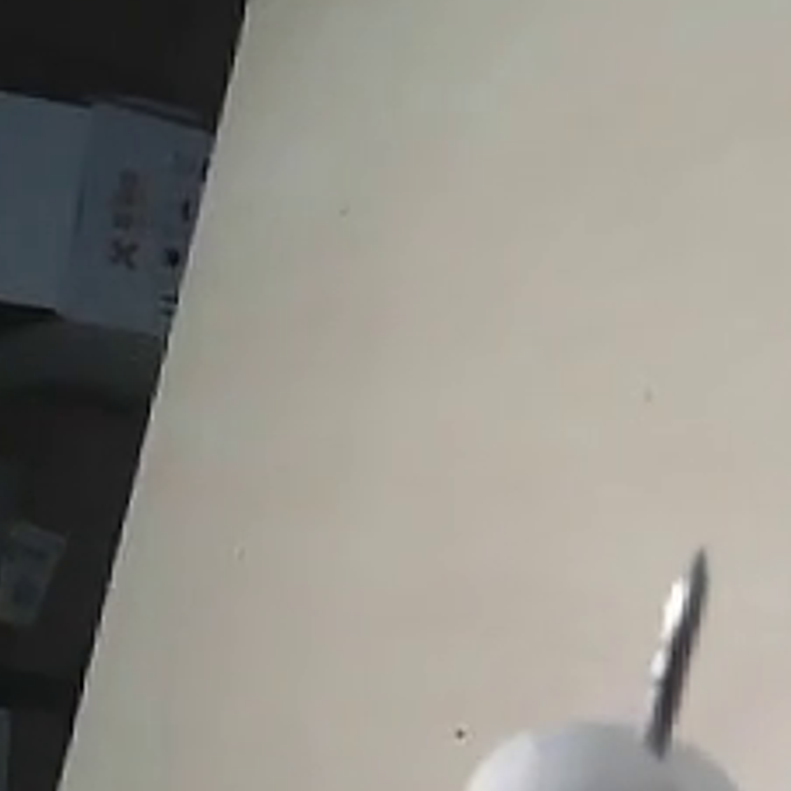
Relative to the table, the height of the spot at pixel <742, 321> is 0.0 cm.
